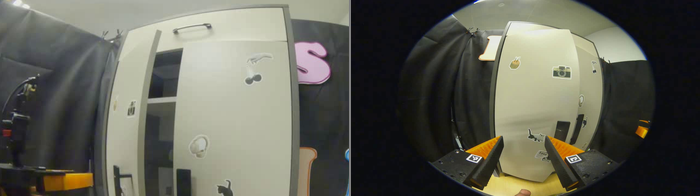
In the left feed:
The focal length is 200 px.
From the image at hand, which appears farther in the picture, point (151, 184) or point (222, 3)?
point (222, 3)

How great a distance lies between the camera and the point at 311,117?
0.599 m

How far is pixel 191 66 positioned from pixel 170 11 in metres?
1.986

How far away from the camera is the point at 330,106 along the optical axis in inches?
22.60

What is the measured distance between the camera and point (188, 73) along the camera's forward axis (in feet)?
1.567

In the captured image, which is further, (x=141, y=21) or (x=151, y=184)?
(x=141, y=21)

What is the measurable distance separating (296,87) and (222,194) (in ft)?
1.024

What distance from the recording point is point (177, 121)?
0.449 m

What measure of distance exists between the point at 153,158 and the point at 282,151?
1.768 ft

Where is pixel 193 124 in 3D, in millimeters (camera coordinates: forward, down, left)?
(429, 68, -43)

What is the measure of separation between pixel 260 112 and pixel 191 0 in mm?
2015

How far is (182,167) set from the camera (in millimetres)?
412

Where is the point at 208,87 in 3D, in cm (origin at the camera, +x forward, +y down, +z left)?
(44.3, -2.8, -7.6)

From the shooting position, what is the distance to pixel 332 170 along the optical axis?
0.506m

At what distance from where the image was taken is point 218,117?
0.410m

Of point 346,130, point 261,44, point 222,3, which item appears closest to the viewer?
point 261,44

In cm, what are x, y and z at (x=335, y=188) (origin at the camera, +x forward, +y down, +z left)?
(48.0, 38.2, -60.5)

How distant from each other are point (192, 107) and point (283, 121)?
0.204 metres

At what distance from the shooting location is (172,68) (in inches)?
26.95

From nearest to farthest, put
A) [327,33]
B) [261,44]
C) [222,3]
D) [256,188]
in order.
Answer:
[256,188], [261,44], [327,33], [222,3]

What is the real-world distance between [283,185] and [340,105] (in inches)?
20.70

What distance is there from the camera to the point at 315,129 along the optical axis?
1.904ft

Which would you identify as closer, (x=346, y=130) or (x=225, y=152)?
(x=225, y=152)
